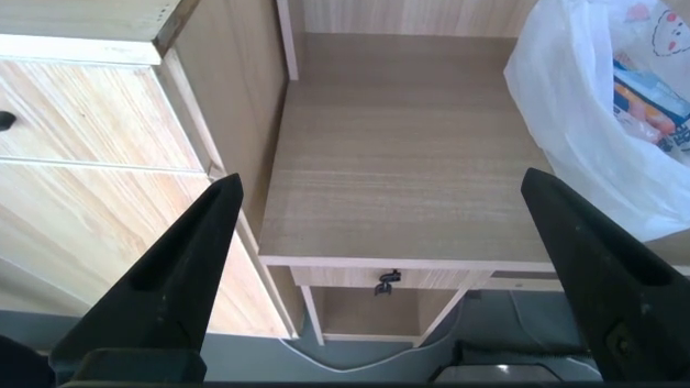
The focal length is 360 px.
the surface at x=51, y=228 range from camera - 494mm
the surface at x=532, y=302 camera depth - 1112mm
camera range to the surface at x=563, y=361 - 1026mm
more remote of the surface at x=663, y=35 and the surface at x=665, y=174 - the surface at x=663, y=35
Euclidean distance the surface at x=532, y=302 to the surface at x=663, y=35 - 837mm
